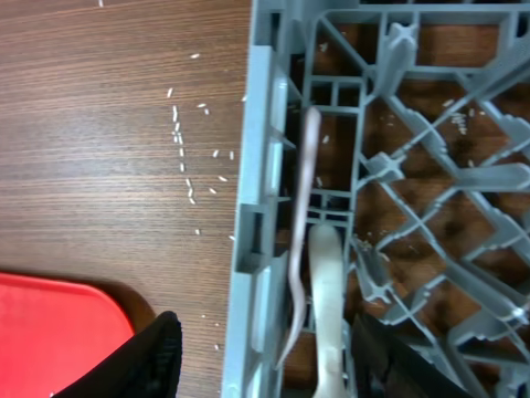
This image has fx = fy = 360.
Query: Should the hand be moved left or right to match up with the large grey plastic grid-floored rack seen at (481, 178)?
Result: right
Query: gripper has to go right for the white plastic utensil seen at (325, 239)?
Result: Yes.
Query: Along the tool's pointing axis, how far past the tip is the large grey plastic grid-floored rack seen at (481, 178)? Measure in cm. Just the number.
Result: 12.6
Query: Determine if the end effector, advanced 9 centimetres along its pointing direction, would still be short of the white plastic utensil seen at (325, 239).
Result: Yes.
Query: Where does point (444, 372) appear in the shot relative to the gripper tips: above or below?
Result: Below.
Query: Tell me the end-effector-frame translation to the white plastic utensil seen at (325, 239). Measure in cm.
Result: right by 3.7, down by 4.8, forward by 12.6
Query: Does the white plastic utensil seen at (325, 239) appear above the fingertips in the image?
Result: Yes.
